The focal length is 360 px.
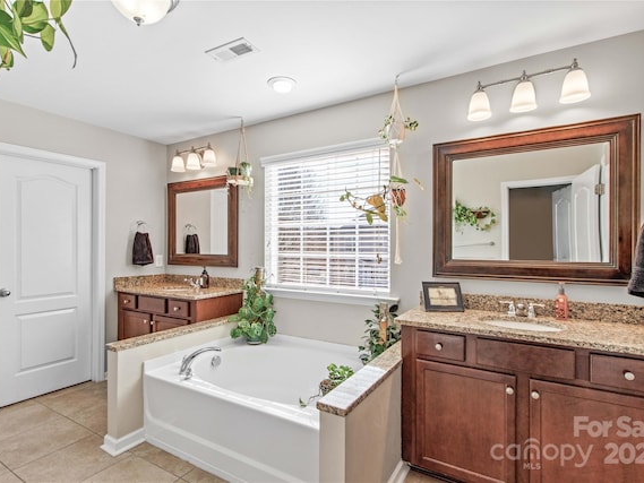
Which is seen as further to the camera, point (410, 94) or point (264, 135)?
point (264, 135)

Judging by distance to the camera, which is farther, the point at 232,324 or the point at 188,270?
the point at 188,270

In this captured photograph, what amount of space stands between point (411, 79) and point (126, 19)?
177 centimetres

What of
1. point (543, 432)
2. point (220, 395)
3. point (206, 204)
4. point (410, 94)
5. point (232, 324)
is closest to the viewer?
point (543, 432)

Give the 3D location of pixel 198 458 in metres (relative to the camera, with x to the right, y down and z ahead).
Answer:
(-0.74, 1.30, 2.20)

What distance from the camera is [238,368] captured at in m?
2.94

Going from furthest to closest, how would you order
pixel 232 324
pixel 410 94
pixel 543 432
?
pixel 232 324
pixel 410 94
pixel 543 432

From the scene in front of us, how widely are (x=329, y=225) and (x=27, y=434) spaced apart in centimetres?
262

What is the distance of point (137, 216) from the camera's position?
3904mm

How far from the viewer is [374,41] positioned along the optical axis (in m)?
2.11

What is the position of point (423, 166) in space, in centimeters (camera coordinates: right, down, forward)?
(73, -54, 261)

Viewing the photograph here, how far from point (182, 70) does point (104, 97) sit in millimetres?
892

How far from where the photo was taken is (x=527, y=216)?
227 centimetres

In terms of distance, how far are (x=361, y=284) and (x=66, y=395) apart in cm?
275

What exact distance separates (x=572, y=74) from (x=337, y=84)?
143 centimetres

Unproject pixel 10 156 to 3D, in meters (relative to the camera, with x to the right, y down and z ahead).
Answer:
(-2.55, -0.69, 3.03)

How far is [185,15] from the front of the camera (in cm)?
189

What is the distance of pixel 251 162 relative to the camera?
349cm

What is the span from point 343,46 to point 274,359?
2.35m

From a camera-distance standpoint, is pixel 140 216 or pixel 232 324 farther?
pixel 140 216

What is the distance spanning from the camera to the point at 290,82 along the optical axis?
2583 millimetres

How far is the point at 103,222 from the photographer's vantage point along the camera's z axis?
11.7ft

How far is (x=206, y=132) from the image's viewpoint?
3.79 m
